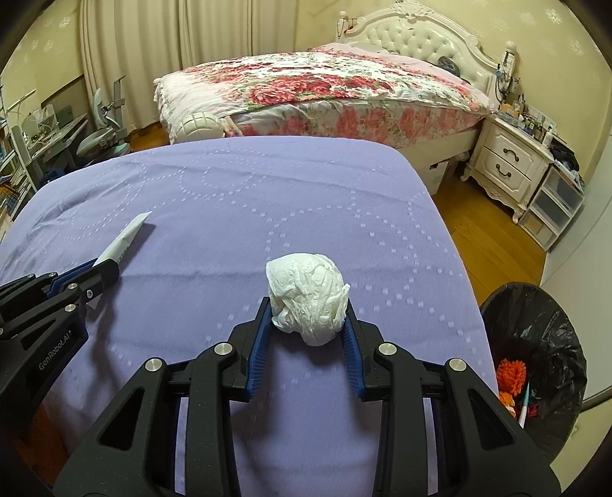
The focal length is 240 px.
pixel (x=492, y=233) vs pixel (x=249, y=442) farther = pixel (x=492, y=233)
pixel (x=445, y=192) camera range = 128 cm
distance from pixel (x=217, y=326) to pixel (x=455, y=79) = 169 cm
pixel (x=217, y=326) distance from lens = 12 cm
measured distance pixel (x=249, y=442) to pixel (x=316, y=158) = 24 cm
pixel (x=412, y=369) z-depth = 6 cm
